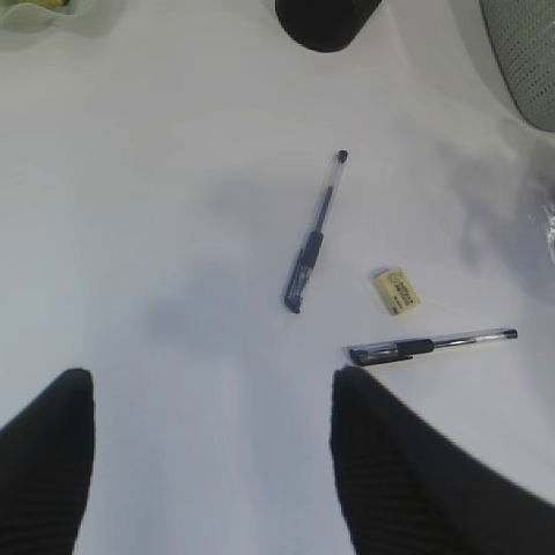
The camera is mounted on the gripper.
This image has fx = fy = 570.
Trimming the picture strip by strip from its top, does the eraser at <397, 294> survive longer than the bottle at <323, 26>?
Yes.
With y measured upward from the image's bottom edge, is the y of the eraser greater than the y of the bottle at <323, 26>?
No.
